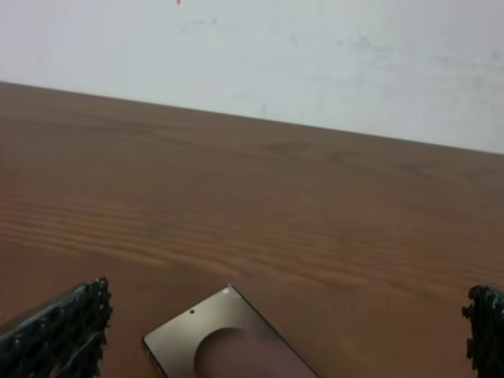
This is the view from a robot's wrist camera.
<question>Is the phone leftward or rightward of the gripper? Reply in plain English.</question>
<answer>Left!</answer>
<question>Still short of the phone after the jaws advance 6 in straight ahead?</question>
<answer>no</answer>
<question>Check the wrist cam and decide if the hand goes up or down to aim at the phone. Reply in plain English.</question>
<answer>Should be down.</answer>
